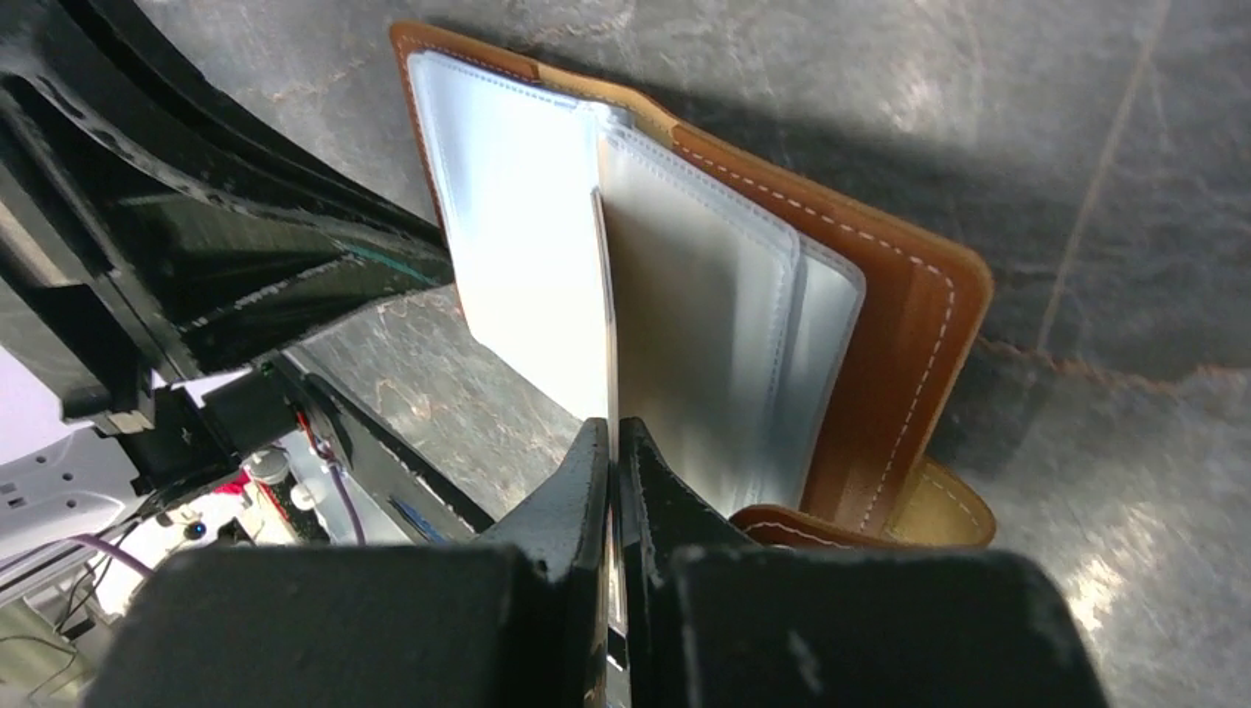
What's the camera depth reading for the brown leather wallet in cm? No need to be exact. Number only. 11
